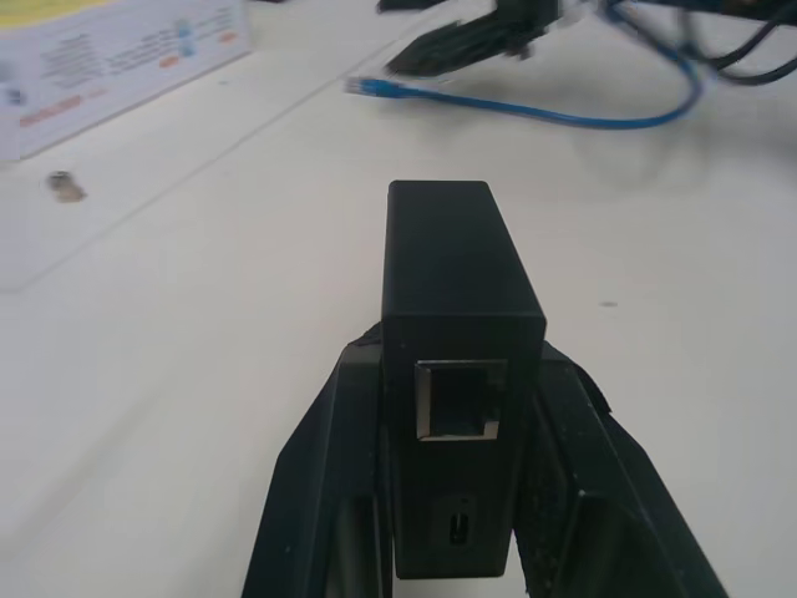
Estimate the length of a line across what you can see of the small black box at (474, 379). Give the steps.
Physical size ≈ 2.0 cm
Edges: (385, 379), (534, 379)
Size in the image = 534 − 385 = 149 px
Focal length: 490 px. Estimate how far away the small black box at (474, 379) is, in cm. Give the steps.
Distance = focal length × physical size / size in the image = 490 × 2.0 / 149 = 6.6 cm
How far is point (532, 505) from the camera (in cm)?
6.9
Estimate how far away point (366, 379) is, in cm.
7.4
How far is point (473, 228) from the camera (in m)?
0.083
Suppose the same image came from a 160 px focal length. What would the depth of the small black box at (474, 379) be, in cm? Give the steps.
Distance = focal length × physical size / size in the image = 160 × 2.0 / 149 = 2.1 cm
